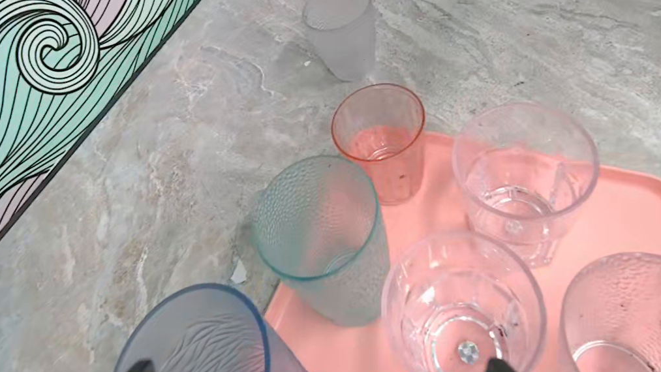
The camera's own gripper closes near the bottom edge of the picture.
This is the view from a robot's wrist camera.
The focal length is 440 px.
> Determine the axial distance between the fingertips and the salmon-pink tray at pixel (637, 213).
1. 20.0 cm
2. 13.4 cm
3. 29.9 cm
1
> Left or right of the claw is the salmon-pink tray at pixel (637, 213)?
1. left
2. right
2
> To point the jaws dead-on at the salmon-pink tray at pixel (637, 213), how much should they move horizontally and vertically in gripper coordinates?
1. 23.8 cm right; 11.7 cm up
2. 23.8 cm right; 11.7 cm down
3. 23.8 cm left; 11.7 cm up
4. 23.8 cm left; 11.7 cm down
2
